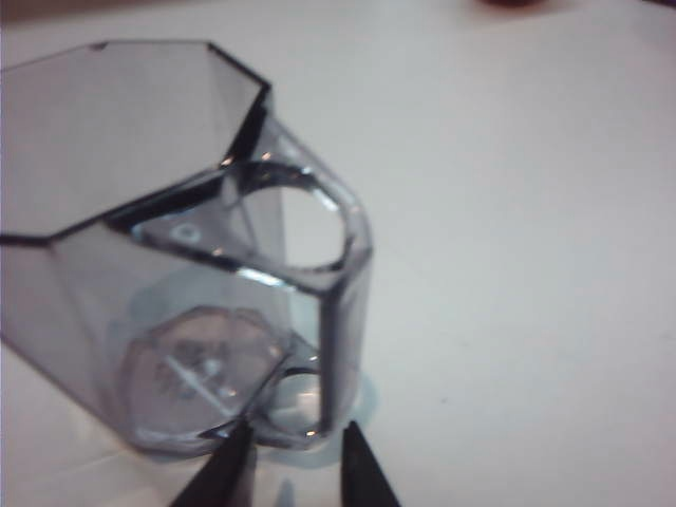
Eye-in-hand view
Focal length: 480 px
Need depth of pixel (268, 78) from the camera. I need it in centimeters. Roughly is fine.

34

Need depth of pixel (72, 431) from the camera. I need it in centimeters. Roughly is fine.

16

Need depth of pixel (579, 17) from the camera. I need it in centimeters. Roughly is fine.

39

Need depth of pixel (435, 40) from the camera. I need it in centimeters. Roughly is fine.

37

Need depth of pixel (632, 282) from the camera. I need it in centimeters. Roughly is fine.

20

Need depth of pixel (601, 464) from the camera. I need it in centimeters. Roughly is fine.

15

